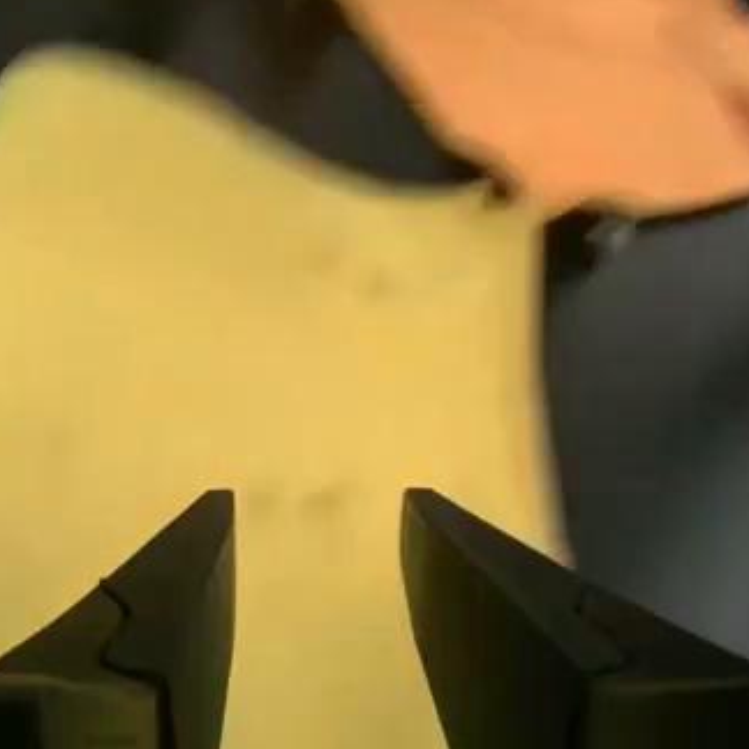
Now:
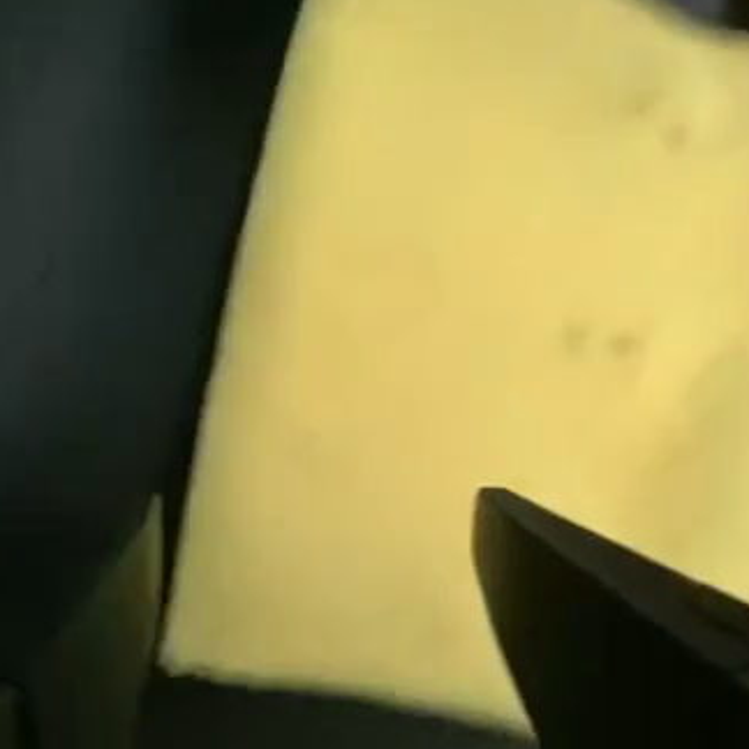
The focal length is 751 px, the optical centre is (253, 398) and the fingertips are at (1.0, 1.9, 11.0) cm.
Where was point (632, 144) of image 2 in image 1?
[321, 299]
